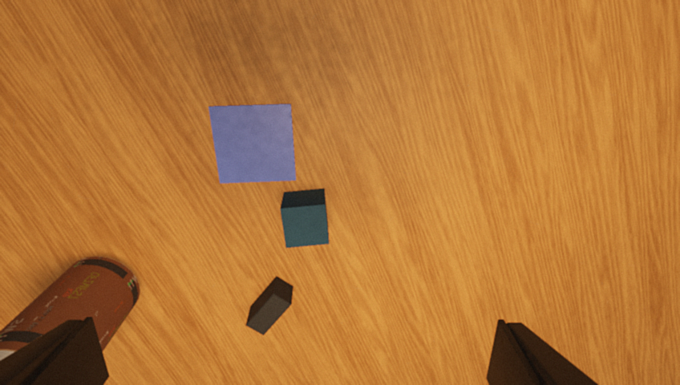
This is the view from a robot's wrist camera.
Which sits further from the lens, pixel (144, 250) or the can at (77, 299)?
(a) pixel (144, 250)
(b) the can at (77, 299)

a

What distance separates the tile at (253, 143) from the camera?
(a) 32 cm
(b) 109 cm
(c) 72 cm
(d) 48 cm

a

The block at (305, 218) is how far from the camera?
(a) 20 cm
(b) 31 cm

b

Which is at less depth: pixel (614, 216) or pixel (662, 374)?
(a) pixel (662, 374)
(b) pixel (614, 216)

b

What distance is pixel (228, 6) from the camera at?
(a) 52 cm
(b) 15 cm
(c) 28 cm

c

